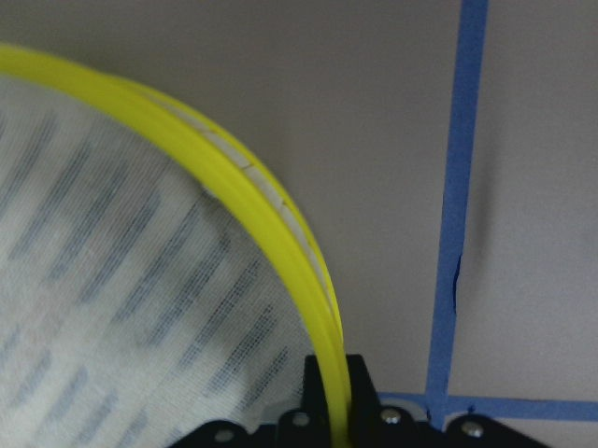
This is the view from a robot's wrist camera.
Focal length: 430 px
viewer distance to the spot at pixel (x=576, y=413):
0.192 metres.
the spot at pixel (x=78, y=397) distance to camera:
0.165 metres.
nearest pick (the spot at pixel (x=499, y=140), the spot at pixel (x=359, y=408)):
The spot at pixel (x=359, y=408).
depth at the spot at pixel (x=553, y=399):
0.191 metres.
